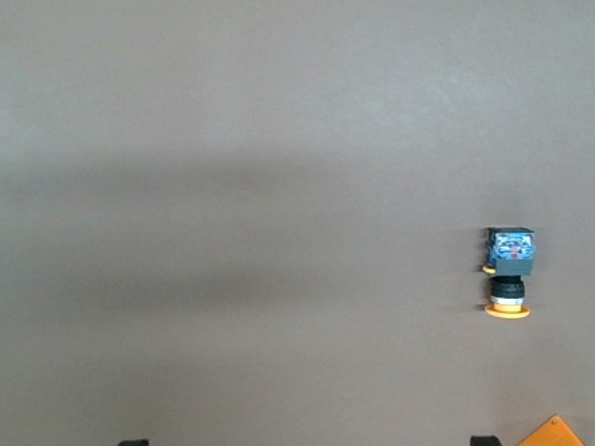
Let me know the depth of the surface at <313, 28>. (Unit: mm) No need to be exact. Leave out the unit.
453
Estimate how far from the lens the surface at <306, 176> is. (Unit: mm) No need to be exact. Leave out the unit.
473
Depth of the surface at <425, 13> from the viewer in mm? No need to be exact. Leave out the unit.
445
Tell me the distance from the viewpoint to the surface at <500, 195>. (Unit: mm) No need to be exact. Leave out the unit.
466
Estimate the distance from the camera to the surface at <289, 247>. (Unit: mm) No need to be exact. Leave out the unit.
485
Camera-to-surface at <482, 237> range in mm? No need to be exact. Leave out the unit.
473
